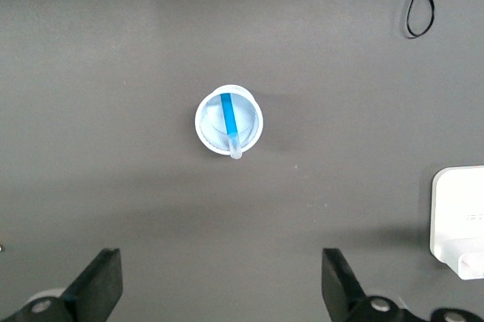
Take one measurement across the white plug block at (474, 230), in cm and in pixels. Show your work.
Real span ≈ 17.4 cm
Edges: (474, 166), (474, 278)
Span in pixels = 278 − 166 = 112 px
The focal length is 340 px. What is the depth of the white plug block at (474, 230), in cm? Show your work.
Distance from the camera = focal length × real span / span in pixels = 340 × 17.4 / 112 = 52.8 cm
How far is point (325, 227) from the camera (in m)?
0.595
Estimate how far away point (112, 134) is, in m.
0.571
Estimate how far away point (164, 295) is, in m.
0.632
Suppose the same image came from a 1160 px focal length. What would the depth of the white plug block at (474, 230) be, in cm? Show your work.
Distance from the camera = focal length × real span / span in pixels = 1160 × 17.4 / 112 = 180.2 cm
